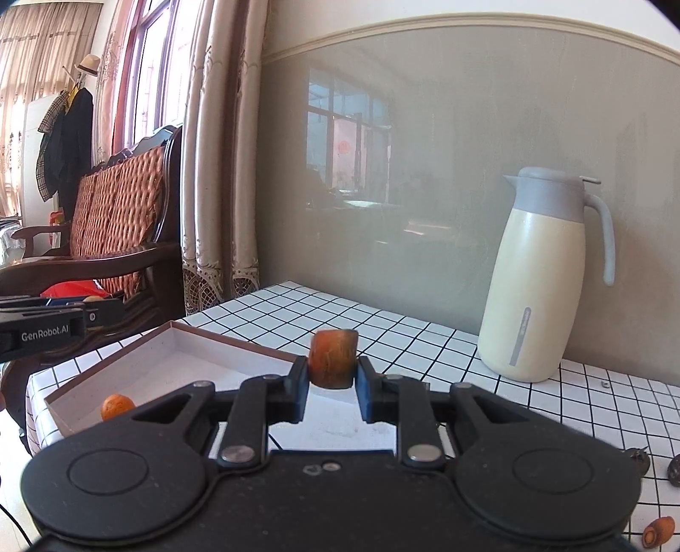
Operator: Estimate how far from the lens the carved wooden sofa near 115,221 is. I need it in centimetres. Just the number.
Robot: 95.2
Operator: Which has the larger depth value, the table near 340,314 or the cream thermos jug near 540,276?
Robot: table
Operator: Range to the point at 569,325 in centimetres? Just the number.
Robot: 32.8
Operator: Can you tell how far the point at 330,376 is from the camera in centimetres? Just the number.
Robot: 13.3
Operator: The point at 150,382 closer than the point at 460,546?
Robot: No
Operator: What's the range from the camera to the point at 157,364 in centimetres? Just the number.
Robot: 35.8
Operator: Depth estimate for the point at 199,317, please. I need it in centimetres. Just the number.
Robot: 51.0
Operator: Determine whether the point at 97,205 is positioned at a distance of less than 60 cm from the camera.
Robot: No
